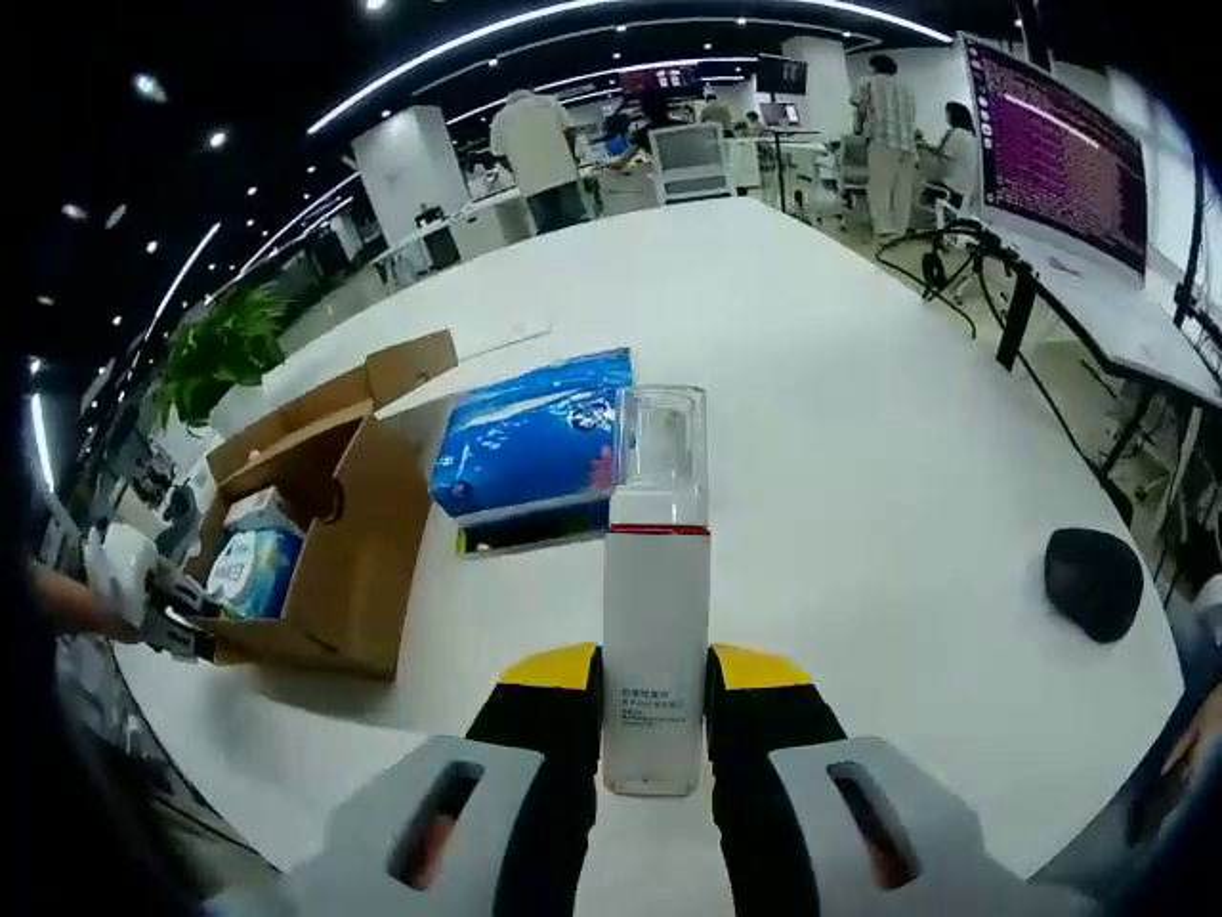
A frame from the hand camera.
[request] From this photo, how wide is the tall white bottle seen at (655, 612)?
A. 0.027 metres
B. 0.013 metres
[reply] A
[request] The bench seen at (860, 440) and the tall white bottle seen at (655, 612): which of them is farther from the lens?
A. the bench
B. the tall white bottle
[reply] A
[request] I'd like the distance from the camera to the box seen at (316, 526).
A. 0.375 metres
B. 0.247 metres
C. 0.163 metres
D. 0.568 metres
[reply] C
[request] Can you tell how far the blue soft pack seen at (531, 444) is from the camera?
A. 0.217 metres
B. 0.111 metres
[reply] A
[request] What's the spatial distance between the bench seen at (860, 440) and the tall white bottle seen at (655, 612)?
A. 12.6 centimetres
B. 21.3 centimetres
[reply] B
